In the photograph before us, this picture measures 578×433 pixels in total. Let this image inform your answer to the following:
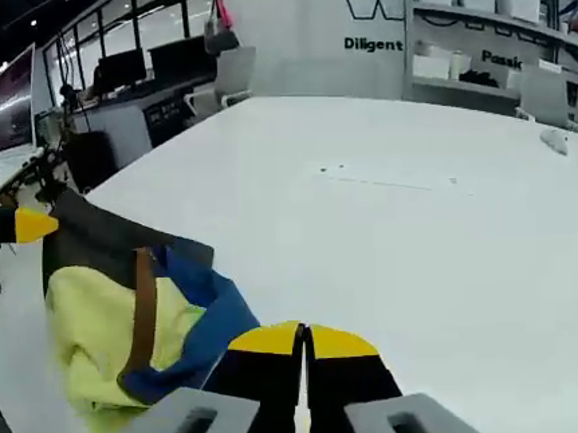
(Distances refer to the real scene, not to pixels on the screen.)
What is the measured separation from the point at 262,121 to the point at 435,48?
1.72m

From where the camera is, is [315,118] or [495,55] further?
[495,55]

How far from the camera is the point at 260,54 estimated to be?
2.26 m

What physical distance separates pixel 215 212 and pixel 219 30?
241.0 cm

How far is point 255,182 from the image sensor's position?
474 millimetres

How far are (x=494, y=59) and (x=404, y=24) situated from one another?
0.90m

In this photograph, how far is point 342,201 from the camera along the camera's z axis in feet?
1.32

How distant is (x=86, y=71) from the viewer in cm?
368.5

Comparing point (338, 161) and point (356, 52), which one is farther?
point (356, 52)

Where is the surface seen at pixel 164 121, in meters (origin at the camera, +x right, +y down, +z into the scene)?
(-0.997, -0.738, 1.999)

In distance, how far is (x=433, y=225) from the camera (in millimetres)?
335

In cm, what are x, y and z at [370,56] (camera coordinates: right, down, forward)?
(73.6, -143.1, 218.4)

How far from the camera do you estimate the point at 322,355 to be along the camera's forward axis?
87 mm

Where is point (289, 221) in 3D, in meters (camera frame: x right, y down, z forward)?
(0.000, 0.007, 0.376)

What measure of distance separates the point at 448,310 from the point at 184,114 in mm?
2366

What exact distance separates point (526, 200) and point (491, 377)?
33.4 centimetres

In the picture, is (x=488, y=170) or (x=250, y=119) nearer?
(x=488, y=170)

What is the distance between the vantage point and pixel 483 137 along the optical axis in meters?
0.58

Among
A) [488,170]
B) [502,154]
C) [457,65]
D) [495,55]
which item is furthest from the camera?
[495,55]

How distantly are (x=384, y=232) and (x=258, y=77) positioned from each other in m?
2.47

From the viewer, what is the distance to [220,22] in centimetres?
204.3

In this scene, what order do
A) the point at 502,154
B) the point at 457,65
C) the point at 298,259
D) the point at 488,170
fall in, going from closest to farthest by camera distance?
the point at 298,259 → the point at 488,170 → the point at 502,154 → the point at 457,65

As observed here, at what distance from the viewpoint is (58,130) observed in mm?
3003
